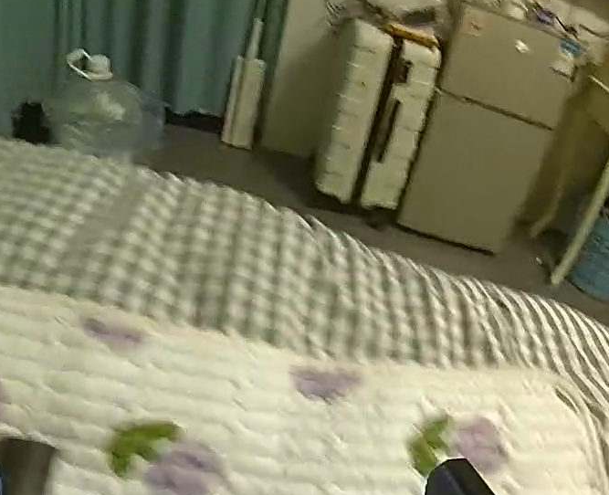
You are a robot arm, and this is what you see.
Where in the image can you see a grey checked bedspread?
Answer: (32,208)
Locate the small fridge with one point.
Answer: (489,143)
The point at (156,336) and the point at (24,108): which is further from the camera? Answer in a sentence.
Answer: The point at (24,108), it's more distant.
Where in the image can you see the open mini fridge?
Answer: I can't spot any open mini fridge.
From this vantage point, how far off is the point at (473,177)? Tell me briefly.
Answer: About 5.9 ft from the camera.
